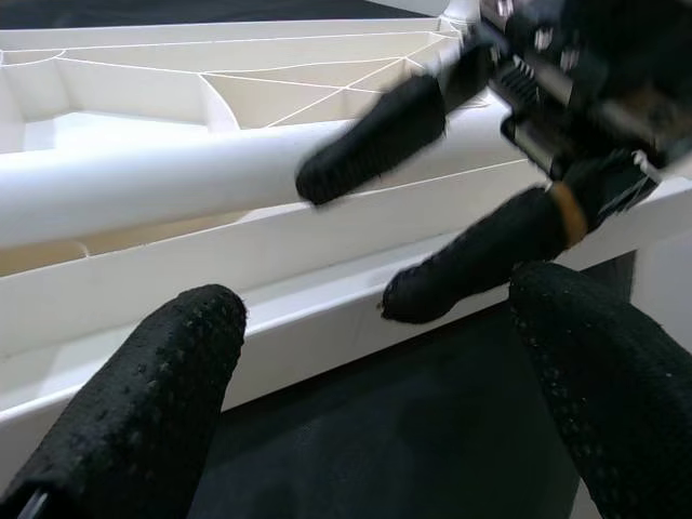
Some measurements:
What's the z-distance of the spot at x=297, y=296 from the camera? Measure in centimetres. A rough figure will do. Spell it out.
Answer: Nineteen centimetres.
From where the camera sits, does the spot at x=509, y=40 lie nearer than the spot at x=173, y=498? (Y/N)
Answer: N.
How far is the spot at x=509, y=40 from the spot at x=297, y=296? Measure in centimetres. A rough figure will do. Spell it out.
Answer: Thirteen centimetres.
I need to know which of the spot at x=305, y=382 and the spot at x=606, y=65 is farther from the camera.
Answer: The spot at x=305, y=382.
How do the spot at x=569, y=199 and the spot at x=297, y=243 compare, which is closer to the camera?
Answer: The spot at x=569, y=199.
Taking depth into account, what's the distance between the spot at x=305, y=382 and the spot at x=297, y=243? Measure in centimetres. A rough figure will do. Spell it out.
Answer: Six centimetres.
